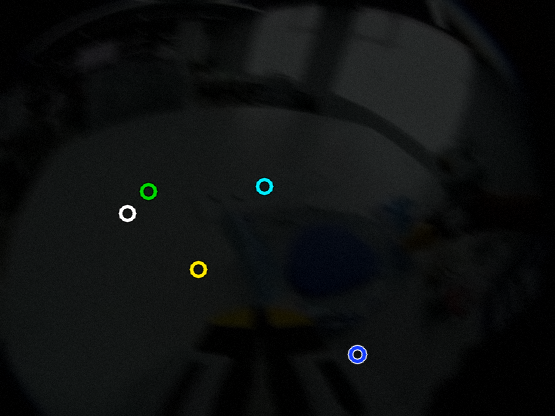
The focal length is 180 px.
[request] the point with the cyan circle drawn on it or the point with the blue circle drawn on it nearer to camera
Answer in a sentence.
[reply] Pretty sure it's the point with the blue circle drawn on it.
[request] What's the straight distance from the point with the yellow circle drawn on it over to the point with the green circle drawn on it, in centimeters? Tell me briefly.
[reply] Looks like 16 cm.
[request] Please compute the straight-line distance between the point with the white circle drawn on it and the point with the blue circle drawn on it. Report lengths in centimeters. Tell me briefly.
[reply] Around 33 cm.
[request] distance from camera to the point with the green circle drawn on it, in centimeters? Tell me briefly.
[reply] 23 cm.
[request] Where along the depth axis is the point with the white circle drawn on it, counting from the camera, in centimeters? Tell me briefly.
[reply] 20 cm or so.
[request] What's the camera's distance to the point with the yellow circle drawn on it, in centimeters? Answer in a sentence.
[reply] The camera is 18 cm from the point with the yellow circle drawn on it.
